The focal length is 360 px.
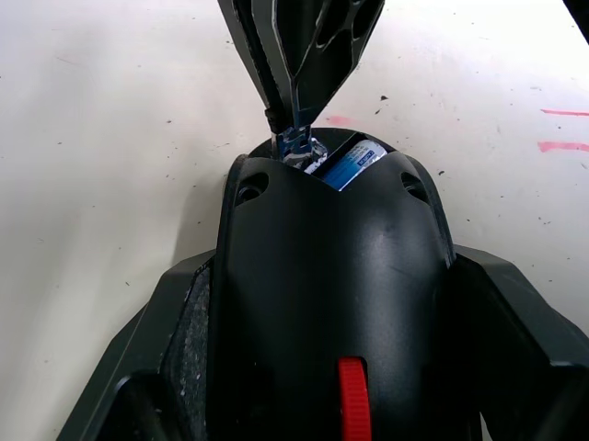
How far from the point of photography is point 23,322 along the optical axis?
0.094 m

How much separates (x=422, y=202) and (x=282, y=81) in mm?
47

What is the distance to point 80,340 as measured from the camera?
0.302 feet

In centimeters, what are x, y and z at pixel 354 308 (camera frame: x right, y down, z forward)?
(1.2, 1.8, 7.7)

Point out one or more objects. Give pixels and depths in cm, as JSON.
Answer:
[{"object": "battery", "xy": [355, 161], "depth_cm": 9.9}]

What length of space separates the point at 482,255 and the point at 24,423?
0.365 ft

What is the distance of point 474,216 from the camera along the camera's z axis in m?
0.119

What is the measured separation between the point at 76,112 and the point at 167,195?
0.056 meters

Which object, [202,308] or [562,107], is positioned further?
[562,107]

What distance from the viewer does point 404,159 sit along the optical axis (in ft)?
0.341

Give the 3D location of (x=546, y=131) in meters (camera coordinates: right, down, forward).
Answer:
(0.099, -0.036, 0.143)

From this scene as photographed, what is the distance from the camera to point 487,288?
0.237 feet

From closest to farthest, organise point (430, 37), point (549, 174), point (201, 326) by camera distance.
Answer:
point (201, 326) < point (549, 174) < point (430, 37)

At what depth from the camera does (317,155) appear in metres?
0.104

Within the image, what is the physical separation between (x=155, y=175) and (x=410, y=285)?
0.088 metres

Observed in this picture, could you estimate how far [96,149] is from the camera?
126 millimetres

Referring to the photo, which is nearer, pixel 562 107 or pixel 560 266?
pixel 560 266

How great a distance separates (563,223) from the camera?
0.388 feet
